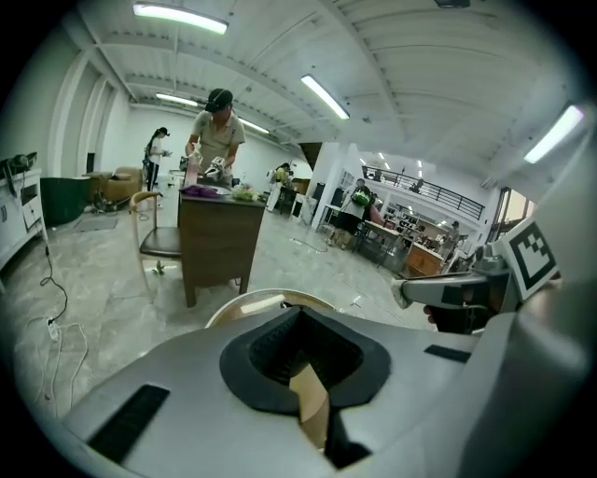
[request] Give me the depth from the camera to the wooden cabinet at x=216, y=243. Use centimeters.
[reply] 72.3 centimeters.
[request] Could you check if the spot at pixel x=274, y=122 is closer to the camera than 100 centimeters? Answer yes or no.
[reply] No.
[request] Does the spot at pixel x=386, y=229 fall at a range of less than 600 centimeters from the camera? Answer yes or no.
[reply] Yes.
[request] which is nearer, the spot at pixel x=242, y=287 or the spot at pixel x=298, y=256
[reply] The spot at pixel x=242, y=287.
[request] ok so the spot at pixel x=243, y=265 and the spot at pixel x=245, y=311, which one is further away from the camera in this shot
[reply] The spot at pixel x=243, y=265.
